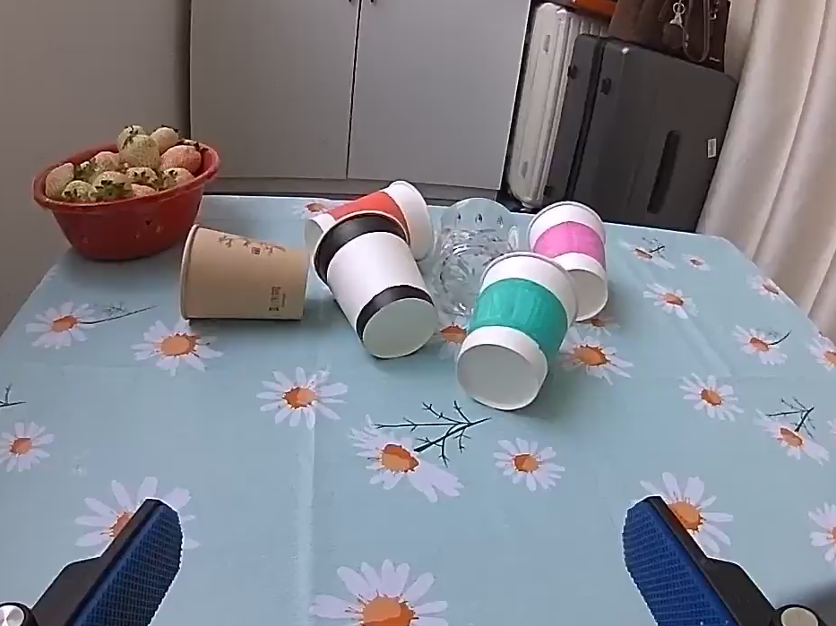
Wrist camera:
Input: Does the teal-banded cup @ <525, 307> come in wider than 0.03 metres?
1) No
2) Yes
Output: 2)
Input: Horizontal centring check: should the beige cup @ <231, 275> move left or right, with the camera held still?
1) left
2) right
Output: 2)
Input: From what you can see, is the beige cup @ <231, 275> narrow enough to fit between fingers opened to 0.1 metres?
1) No
2) Yes
Output: 2)
Input: what move in the camera's directions, left/right, up/down and forward/back, gets the beige cup @ <231, 275> to where the teal-banded cup @ <525, 307> is?
1) left: 0.193 metres, up: 0.024 metres, back: 0.021 metres
2) left: 0.193 metres, down: 0.024 metres, back: 0.021 metres
3) right: 0.193 metres, up: 0.024 metres, back: 0.021 metres
4) right: 0.193 metres, down: 0.024 metres, back: 0.021 metres
Output: 4)
